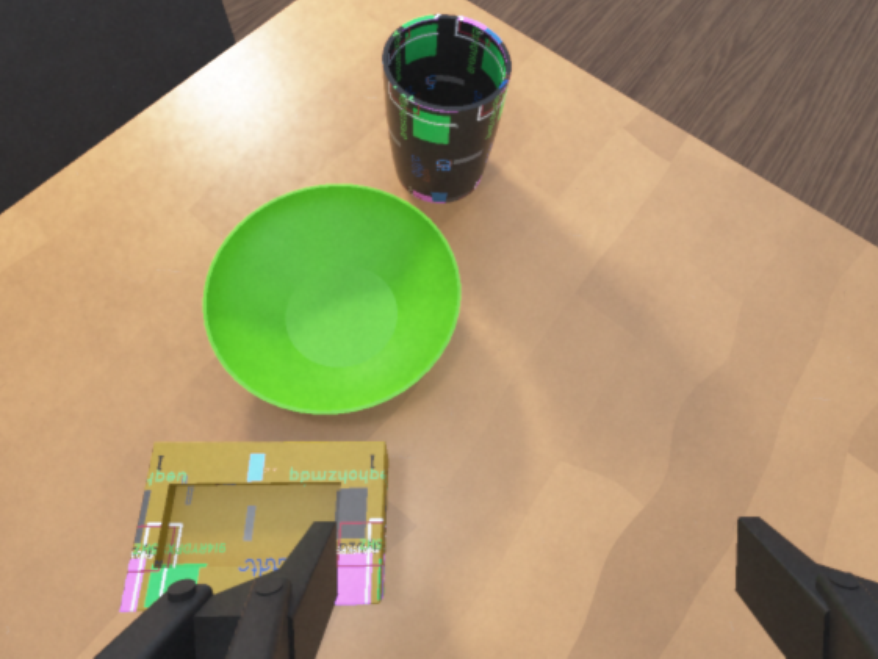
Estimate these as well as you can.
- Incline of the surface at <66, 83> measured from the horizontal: 90°
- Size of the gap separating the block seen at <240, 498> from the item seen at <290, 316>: 1.5 centimetres
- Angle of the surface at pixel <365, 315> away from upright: 90°
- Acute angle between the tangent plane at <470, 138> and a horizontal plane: 88°
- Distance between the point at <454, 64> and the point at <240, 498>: 25.7 centimetres
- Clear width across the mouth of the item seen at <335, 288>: 12.6 centimetres
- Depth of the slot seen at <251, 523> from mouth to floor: 0.9 centimetres
